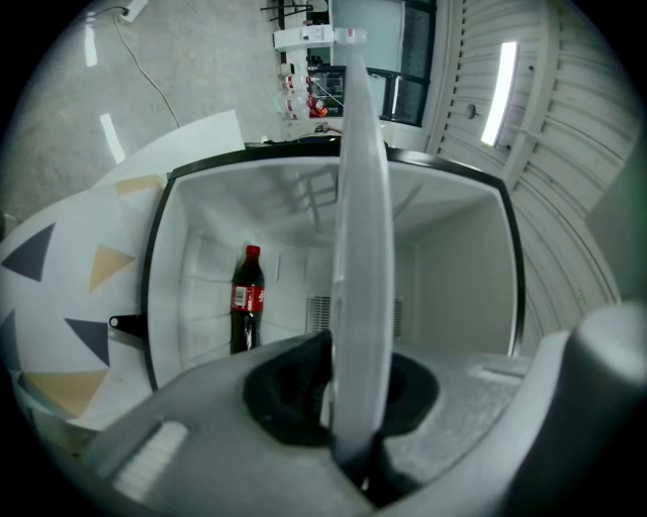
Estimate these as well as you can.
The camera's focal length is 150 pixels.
[request] The cola bottle is less than 45 centimetres from camera, true?
[reply] yes
[request] Please report the distance between the lens and the open fridge located at (455, 284).
[reply] 19.8 centimetres
[request] Looking at this photo, what's the depth of the spot at pixel (398, 129)?
[reply] 239.6 centimetres
